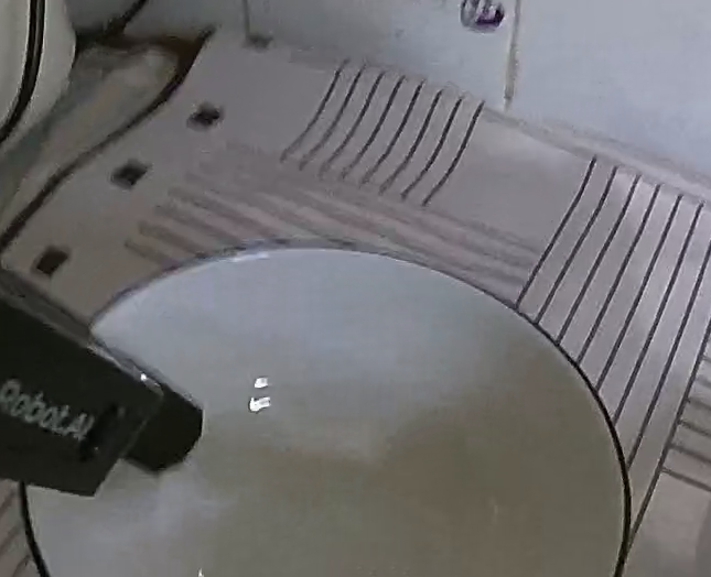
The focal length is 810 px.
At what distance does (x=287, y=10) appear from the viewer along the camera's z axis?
1.372 ft

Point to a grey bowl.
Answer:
[337, 514]

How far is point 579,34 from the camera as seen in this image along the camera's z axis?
349 millimetres

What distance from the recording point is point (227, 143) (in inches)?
14.90

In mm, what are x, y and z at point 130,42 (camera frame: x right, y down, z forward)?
(-127, -146, 453)

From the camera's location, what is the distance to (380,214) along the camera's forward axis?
0.345 meters

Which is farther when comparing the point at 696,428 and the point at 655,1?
the point at 655,1

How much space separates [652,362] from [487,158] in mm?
129

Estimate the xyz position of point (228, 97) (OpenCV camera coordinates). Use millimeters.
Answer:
(-62, -97, 404)

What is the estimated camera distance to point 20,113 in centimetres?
35.2

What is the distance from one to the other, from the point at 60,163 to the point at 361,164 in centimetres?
14.2

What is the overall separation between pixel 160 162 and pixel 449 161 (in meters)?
0.130

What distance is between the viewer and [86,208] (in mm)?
352

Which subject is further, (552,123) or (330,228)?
(552,123)

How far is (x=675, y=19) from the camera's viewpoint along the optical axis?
32.0cm

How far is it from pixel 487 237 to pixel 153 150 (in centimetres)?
15.9

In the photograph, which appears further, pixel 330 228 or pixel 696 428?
pixel 330 228

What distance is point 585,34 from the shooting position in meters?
0.348
